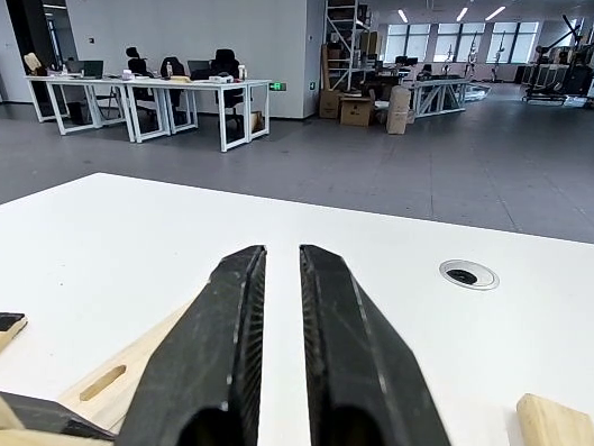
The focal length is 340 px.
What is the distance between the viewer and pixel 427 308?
32.9 cm

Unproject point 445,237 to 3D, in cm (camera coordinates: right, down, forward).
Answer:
(19.5, 2.0, 45.8)

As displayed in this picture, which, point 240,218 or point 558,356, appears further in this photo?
point 240,218

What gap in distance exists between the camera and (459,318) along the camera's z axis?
0.316 meters

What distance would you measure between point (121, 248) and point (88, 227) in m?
0.094

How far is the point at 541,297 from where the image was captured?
348 millimetres

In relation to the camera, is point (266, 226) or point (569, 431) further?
point (266, 226)

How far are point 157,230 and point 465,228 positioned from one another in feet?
1.398

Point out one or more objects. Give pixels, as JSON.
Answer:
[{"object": "flat slotted wooden strip", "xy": [109, 376]}]

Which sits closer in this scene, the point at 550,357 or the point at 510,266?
the point at 550,357

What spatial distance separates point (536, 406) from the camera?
0.695ft

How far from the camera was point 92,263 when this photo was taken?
0.388 meters

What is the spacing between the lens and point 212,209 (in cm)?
53.8

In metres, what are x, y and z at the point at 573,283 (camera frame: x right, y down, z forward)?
(0.292, 0.064, 0.370)

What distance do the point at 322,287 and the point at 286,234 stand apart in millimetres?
393

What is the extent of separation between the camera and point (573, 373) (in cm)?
26.2

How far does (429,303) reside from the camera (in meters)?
0.334

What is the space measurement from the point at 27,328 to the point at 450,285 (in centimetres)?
40.5
